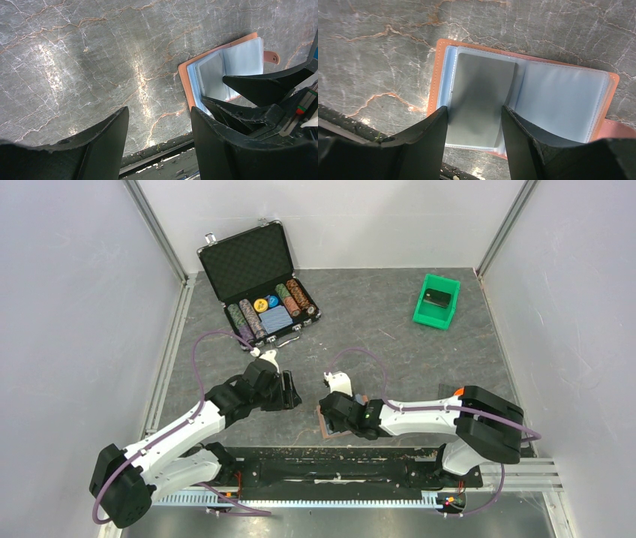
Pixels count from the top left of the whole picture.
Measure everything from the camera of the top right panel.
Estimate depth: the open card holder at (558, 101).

5.1 in.

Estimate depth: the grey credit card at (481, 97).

5.8 in.

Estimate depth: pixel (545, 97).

5.2 in.

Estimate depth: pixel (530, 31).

5.6 in.

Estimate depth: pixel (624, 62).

5.5 in.

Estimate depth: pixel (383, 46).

6.3 in.

